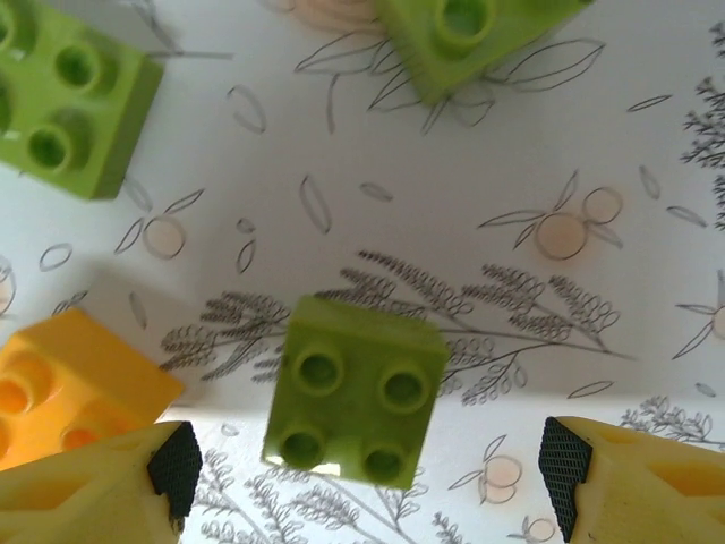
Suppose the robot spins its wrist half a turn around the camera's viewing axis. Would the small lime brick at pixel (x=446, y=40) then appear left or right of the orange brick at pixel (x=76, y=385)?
left

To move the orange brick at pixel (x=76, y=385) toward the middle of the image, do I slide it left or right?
right

